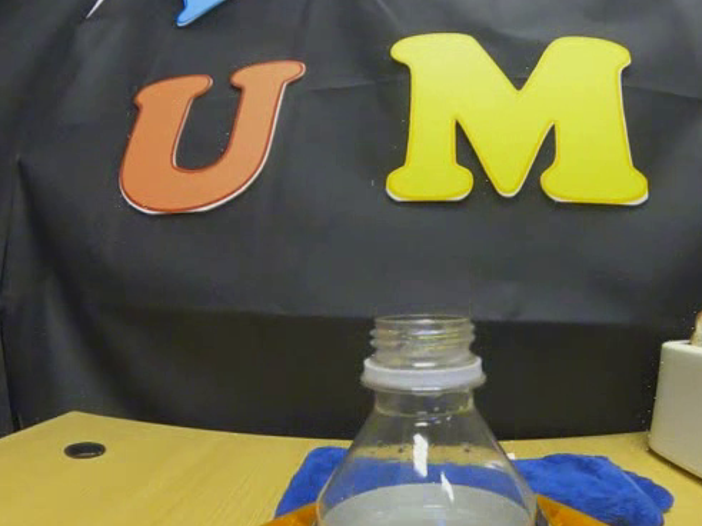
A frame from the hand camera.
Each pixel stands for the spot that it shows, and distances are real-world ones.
Question: Distance between the spot at pixel column 685, row 35 and the spot at pixel column 654, row 395 please
Answer: 63.3 cm

Question: Is the camera more than 90 cm away from the spot at pixel column 636, row 239?
Answer: no

Question: At what distance from the camera does the spot at pixel column 685, row 35 appear?
Answer: 47.7 cm

Question: distance camera the spot at pixel column 618, row 440
Answer: 45.4 cm

Question: How far off is the spot at pixel column 296, row 99 from whoever took this picture?
Answer: 59.2 cm

Question: The spot at pixel column 66, row 502 — depth?
Answer: 29.5 cm

Question: I'd like to know how much farther the spot at pixel column 50, row 349 is than the spot at pixel column 654, row 395 from where the camera is.
Answer: 15.3 cm

Question: The spot at pixel column 296, row 99 to the spot at pixel column 636, row 239, how far?
Answer: 49.1 cm

